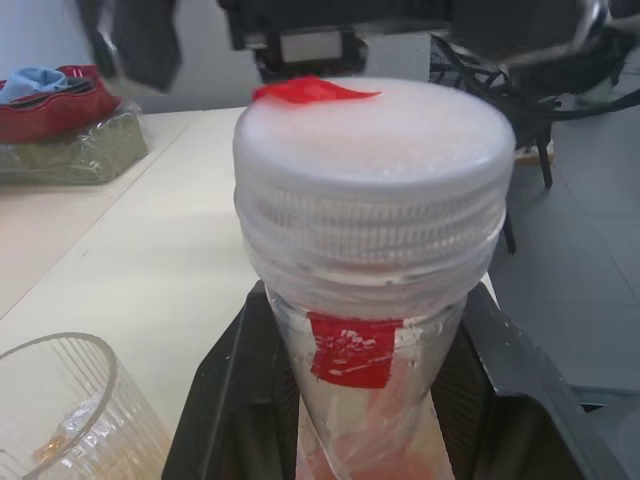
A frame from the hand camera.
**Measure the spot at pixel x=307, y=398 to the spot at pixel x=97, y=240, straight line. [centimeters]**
About 39 centimeters apart.

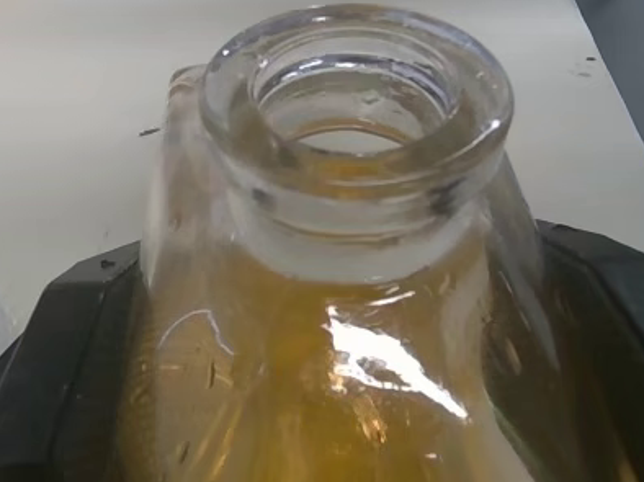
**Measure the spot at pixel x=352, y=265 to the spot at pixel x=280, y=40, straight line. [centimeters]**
About 3 centimeters apart.

